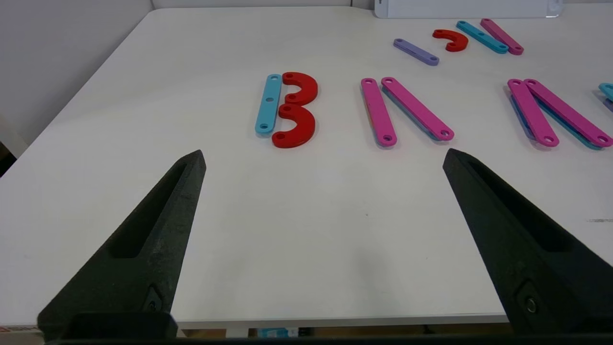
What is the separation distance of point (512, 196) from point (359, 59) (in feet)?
1.329

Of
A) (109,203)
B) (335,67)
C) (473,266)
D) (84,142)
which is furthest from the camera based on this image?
(335,67)

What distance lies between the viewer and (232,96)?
39.6cm

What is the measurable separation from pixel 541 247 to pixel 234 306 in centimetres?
19.2

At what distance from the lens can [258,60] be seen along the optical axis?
46.2 centimetres

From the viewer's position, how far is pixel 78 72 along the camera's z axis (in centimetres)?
42.6

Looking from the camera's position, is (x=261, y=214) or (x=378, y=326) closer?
(x=378, y=326)

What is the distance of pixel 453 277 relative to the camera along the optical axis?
0.746 ft

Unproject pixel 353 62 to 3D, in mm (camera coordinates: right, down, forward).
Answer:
(73, -159, 453)

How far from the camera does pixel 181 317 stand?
0.690 feet

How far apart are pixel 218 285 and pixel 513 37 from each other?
1.901 ft

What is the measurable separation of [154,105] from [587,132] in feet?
1.616

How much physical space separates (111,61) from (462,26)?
0.577 metres

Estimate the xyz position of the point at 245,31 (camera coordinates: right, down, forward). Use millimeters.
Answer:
(-101, -241, 538)

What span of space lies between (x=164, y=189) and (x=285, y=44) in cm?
45.2

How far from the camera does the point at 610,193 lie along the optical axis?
276 mm

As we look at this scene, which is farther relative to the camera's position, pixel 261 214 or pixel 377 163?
pixel 377 163

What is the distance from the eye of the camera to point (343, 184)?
0.291 metres

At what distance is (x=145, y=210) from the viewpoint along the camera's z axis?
8.7 centimetres

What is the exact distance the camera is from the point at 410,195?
279mm

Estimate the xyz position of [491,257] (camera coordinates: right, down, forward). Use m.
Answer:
(0.056, 0.026, 0.092)

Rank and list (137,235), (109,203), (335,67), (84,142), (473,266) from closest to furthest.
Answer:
1. (137,235)
2. (473,266)
3. (109,203)
4. (84,142)
5. (335,67)
